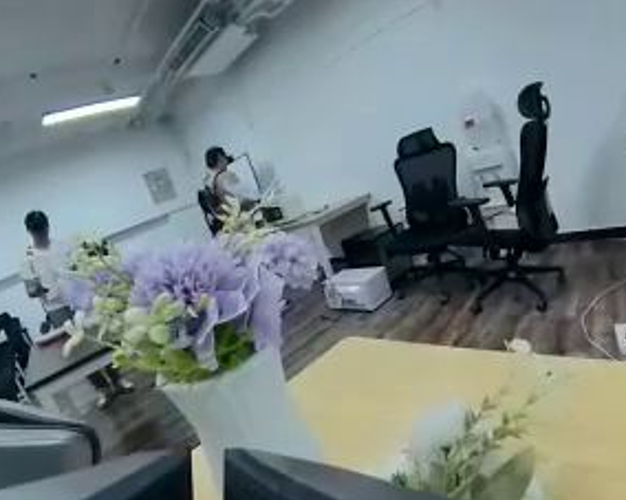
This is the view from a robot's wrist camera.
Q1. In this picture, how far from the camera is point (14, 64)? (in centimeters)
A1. 254.5 cm

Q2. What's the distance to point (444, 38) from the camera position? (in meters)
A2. 2.880 m

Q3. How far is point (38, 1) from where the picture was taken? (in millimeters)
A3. 2078 mm

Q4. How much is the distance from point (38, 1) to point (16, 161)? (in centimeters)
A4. 281.6 cm

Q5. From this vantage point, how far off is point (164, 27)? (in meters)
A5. 3.603 m

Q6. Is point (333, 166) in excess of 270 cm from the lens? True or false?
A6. true

